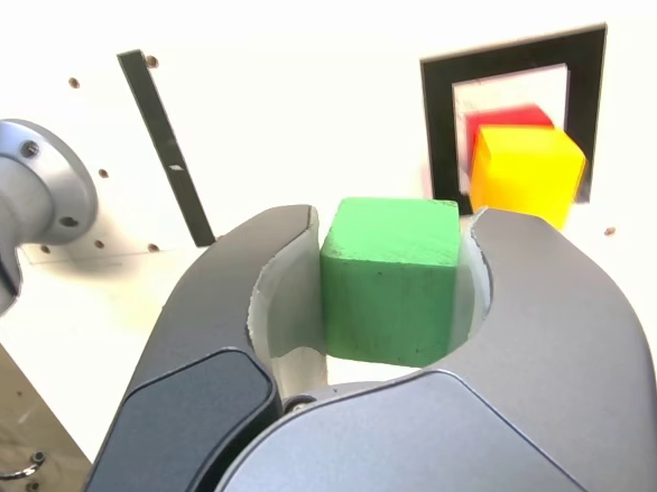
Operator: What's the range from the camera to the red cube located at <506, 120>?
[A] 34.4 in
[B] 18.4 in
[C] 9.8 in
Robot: C
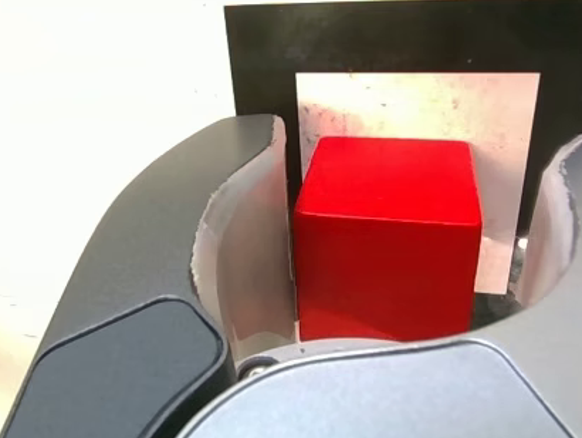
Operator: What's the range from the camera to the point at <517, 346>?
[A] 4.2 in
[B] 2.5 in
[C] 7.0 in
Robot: B
